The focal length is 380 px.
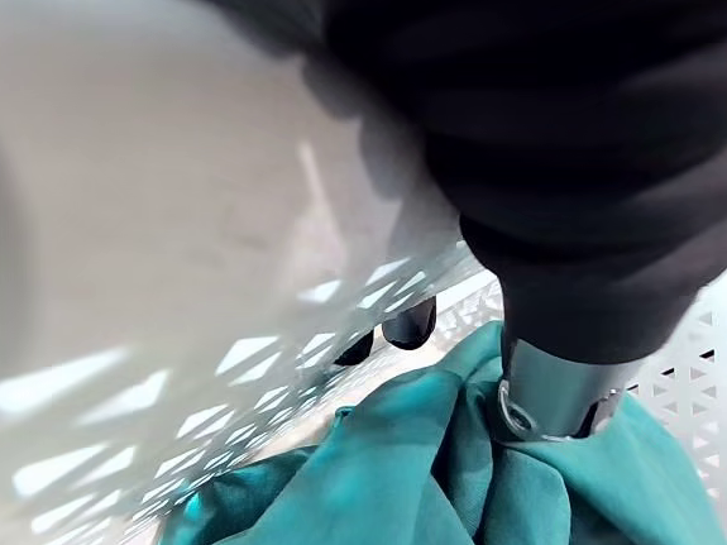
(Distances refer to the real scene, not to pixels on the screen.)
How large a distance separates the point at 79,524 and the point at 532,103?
128mm

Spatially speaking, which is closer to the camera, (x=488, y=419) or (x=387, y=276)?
(x=387, y=276)

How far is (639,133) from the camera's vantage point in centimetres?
4.3

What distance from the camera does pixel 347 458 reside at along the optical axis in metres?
0.102

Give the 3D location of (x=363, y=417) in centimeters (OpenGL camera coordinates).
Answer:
(0.0, -4.3, -11.2)

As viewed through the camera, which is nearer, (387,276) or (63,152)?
(63,152)

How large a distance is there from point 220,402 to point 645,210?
0.085 m

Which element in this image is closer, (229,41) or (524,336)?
(229,41)

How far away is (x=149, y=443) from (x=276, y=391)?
0.102 ft

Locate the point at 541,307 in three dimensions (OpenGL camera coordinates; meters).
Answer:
(0.038, -0.007, -0.079)

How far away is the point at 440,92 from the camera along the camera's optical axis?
5.0cm

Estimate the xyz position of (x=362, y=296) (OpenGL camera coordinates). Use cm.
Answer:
(0.0, -0.5, -7.9)

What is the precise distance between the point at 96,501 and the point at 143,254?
78 millimetres

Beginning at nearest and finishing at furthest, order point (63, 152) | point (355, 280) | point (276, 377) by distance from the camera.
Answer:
point (63, 152) → point (355, 280) → point (276, 377)

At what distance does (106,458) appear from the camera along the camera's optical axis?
0.071 m

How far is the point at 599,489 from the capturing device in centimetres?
10.1

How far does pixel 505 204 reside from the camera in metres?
0.063

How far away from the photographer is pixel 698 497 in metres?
0.107

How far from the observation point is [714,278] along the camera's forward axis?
70 mm

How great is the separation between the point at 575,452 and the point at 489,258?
71 mm

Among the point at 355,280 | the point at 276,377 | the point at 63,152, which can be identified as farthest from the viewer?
the point at 276,377

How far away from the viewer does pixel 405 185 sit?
6.8 cm
